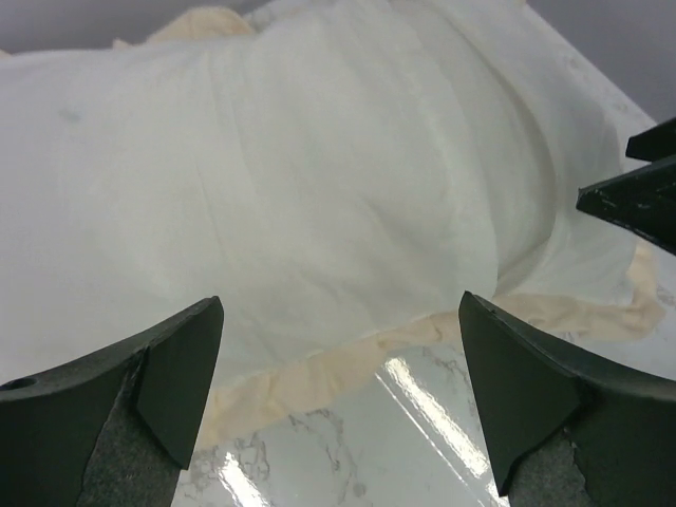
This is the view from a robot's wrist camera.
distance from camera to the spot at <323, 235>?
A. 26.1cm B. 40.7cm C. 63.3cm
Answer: A. 26.1cm
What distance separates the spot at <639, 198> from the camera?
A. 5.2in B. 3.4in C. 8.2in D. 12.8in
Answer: C. 8.2in
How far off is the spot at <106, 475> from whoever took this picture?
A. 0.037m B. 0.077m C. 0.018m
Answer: B. 0.077m
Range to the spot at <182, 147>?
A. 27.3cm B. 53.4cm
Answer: A. 27.3cm
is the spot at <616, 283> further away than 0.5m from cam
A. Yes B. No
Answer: B. No
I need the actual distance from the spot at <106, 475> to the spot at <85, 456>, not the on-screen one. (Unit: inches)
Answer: 0.4in
